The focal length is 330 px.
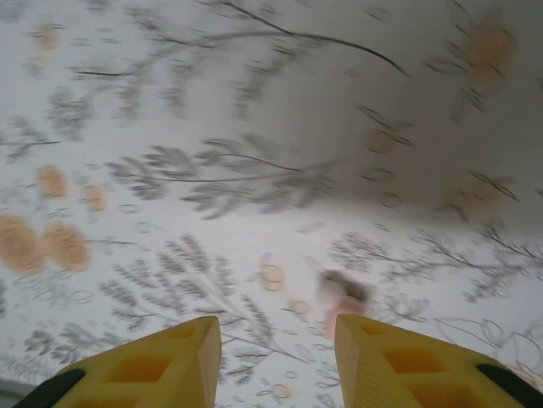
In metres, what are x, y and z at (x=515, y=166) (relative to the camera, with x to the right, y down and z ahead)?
(0.081, -0.013, 0.110)

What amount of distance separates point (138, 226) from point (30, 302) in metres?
0.114

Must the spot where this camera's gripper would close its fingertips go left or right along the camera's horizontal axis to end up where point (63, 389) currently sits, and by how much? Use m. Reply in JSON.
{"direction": "left", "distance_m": 0.038}

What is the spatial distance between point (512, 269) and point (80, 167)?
195 millimetres

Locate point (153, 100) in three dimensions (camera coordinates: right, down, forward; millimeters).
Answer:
(-52, -44, 141)

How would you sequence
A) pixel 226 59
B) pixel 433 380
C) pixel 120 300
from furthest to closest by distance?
pixel 120 300
pixel 226 59
pixel 433 380

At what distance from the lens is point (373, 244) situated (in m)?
0.133

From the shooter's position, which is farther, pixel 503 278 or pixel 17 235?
pixel 17 235

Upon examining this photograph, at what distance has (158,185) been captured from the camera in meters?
0.154

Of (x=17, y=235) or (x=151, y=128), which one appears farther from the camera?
(x=17, y=235)

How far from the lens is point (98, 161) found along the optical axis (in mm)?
160

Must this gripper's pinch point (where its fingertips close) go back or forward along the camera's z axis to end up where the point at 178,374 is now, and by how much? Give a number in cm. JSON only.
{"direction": "back", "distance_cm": 3.2}

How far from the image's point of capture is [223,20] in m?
0.123

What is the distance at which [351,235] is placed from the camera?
0.441ft

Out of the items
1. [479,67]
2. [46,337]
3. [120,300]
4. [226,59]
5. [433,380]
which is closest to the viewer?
[433,380]

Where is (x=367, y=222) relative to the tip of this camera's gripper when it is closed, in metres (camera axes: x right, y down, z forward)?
(0.036, -0.028, 0.037)

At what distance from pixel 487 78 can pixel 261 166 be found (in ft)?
0.274

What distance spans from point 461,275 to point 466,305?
1.3 cm

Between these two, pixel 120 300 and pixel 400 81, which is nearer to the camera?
pixel 400 81

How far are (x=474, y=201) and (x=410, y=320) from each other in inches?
2.21

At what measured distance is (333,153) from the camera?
12.6cm

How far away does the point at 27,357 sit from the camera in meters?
0.232

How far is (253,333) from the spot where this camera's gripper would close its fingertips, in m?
0.079

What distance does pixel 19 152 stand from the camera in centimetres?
17.3

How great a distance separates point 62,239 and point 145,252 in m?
0.055

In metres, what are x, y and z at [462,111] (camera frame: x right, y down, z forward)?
(0.063, -0.031, 0.110)

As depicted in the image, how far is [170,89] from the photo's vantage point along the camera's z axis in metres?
0.137
